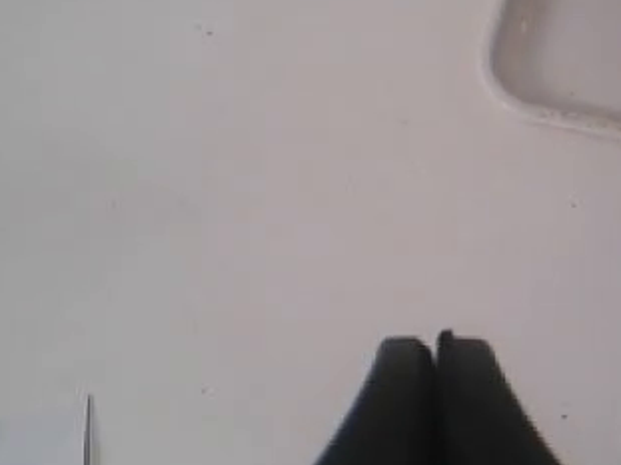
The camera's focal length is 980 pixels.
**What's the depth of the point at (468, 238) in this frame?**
0.371 metres

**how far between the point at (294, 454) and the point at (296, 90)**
0.152 metres

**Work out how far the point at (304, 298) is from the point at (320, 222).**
0.032 metres

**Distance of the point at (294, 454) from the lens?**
0.348 metres

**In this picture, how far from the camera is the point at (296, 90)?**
0.417 metres

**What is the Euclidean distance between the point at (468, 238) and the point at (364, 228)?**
0.041 metres

